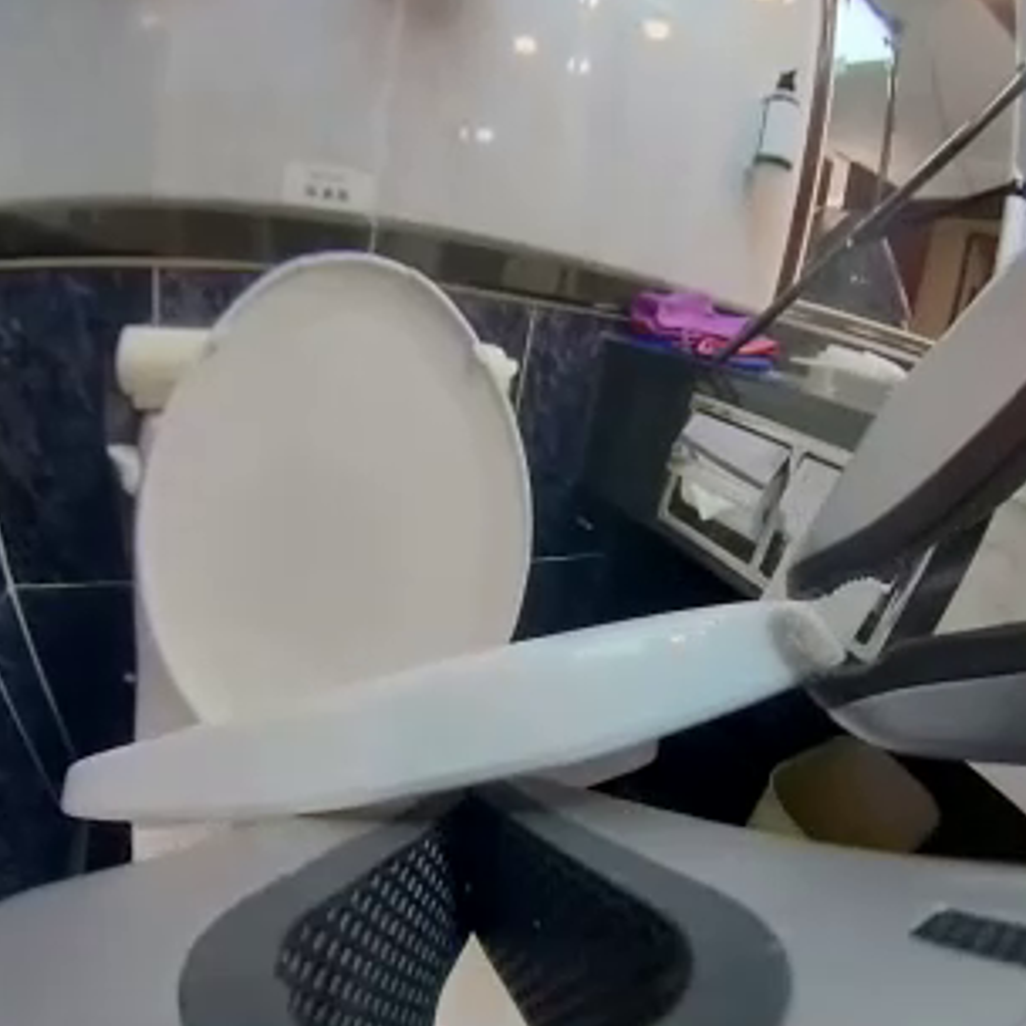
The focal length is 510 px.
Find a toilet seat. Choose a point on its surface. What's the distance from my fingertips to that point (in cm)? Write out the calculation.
Where the fingertips would meet: pixel (500, 759), depth ≈ 11.0 cm
Toilet seat: pixel (447, 720), depth ≈ 7.8 cm
Ahead = object depth - fingertip depth = 7.8 - 11.0 = -3.2 cm
Right of the fingertips ≈ -1.1 cm
Down from the fingertips ≈ -2.2 cm
Distance = sqrt(ahead^2 + right^2 + down^2) = sqrt((-3.2)^2 + (-1.1)^2 + (-2.2)^2) = 4.0 cm
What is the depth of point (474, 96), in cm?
49.4
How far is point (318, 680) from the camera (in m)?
0.46
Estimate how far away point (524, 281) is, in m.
0.62
